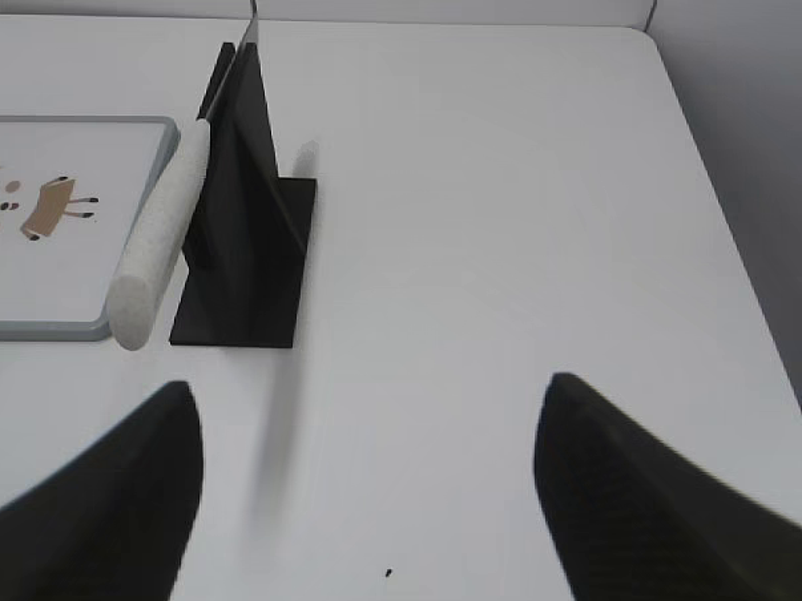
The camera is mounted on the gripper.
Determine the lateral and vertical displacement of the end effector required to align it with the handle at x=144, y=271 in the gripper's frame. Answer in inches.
left 3.4 in and down 1.0 in
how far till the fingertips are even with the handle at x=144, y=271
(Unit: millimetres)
around 141 mm
